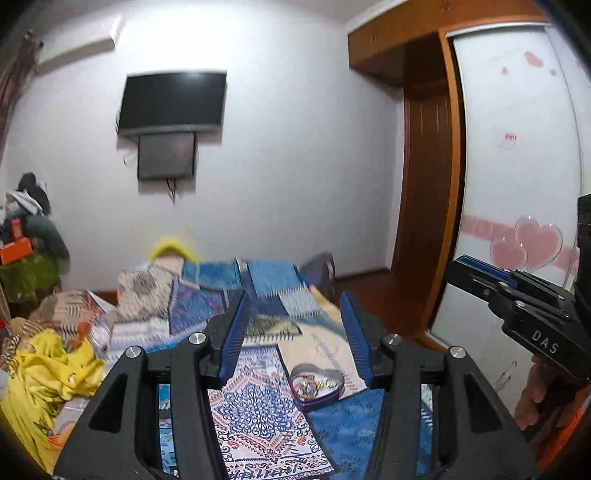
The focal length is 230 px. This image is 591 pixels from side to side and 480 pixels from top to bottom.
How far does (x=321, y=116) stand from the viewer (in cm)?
162.8

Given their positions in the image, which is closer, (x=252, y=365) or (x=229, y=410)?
(x=229, y=410)

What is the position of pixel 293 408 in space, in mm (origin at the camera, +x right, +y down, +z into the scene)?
(-4, 298, 314)

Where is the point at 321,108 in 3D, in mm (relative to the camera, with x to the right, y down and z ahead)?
(209, -1046, 1607)

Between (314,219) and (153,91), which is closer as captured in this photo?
(153,91)

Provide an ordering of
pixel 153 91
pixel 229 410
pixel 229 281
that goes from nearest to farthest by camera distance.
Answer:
pixel 229 410, pixel 229 281, pixel 153 91

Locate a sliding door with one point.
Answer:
[517, 166]

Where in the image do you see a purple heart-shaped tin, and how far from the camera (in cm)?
(317, 386), 34.8 cm

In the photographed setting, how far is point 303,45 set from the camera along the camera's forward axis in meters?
1.38

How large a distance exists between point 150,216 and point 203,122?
71.8cm

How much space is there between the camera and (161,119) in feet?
3.64

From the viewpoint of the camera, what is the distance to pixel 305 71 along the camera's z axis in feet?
4.79

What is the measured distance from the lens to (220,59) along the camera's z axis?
3.888 ft

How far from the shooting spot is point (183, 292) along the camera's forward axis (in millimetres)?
689

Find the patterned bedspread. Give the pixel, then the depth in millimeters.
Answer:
(258, 424), 268 millimeters

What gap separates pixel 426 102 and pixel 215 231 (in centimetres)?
217.7

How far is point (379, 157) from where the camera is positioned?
196.7 centimetres

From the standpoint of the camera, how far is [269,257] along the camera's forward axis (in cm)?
176.4

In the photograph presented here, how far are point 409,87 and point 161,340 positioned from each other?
8.703ft

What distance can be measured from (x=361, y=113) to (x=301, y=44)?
819 millimetres
